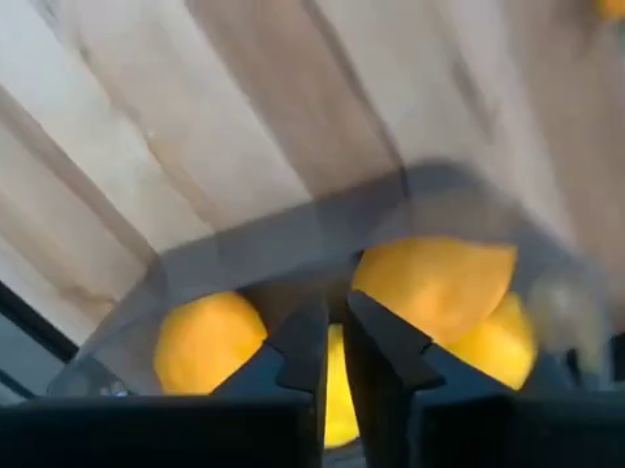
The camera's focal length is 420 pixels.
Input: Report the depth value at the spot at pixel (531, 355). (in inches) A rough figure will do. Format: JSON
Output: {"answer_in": 7}
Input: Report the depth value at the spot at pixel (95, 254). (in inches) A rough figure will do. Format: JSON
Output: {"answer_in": 9}
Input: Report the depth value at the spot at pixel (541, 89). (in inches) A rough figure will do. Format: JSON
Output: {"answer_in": 7}
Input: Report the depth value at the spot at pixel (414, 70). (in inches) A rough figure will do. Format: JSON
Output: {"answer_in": 7}
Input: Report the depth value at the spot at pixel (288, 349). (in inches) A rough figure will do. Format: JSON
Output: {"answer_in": 3}
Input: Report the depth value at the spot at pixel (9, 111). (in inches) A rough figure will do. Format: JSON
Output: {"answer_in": 7}
